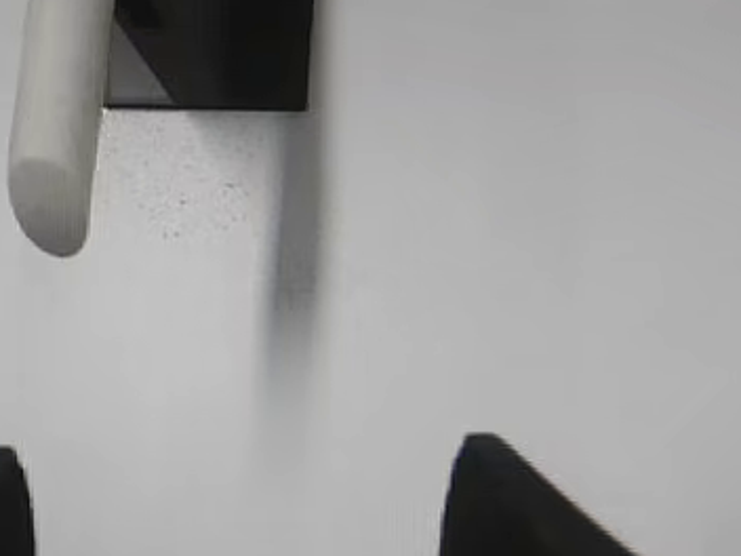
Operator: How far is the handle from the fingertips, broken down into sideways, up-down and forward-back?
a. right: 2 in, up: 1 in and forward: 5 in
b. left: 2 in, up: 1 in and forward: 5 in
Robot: b.
